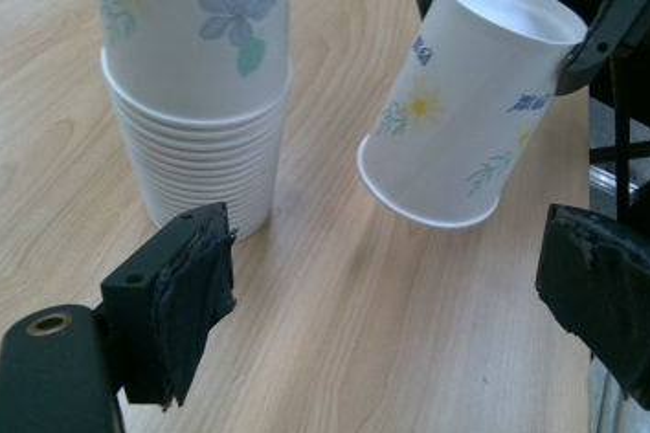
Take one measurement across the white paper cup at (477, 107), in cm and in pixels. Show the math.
Actual span ≈ 5.4 cm
Endpoints: (402, 69), (530, 134)
Apparent span = √((530 − 402)² + (134 − 69)²) = 144 px
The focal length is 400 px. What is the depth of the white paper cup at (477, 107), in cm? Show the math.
Depth = focal length × actual span / apparent span = 400 × 5.4 / 144 = 15.0 cm
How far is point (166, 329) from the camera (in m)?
0.068
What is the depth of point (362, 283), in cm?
23.1
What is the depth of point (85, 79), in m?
0.262
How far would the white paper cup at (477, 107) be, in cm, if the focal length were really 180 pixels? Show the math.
Depth = focal length × actual span / apparent span = 180 × 5.4 / 144 = 6.8 cm
